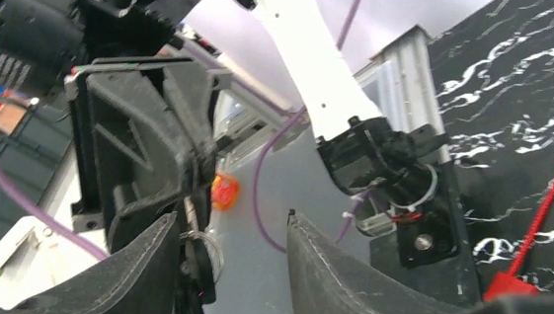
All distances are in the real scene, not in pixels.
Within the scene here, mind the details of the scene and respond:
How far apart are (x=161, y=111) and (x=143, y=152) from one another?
2.6 cm

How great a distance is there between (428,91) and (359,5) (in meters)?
0.188

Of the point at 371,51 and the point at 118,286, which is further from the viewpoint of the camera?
the point at 371,51

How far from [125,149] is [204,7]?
24.30 inches

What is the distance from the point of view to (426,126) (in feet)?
1.955

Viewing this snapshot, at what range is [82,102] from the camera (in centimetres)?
18.3

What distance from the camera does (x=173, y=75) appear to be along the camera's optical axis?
18.2 cm

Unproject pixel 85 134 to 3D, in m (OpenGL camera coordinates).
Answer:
(-0.089, 0.010, -0.191)

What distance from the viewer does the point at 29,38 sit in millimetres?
228

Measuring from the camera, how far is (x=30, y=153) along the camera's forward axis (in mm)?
2137

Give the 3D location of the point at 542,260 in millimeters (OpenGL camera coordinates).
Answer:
(240, -94, -408)

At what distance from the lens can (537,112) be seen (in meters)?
0.494

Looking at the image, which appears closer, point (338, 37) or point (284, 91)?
point (338, 37)

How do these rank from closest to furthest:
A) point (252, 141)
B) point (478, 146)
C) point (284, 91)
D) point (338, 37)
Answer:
point (478, 146), point (338, 37), point (284, 91), point (252, 141)

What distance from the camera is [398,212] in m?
0.541

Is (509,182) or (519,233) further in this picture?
(509,182)

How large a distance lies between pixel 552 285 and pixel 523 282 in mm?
24

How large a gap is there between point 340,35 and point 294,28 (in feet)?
0.980

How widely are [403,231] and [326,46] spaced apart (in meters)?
0.240

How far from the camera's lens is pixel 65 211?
2.123m

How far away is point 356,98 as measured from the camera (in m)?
0.478

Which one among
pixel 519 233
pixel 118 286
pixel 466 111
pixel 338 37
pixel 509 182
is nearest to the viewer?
pixel 118 286

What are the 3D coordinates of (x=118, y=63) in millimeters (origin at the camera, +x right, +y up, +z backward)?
(-72, 42, -189)
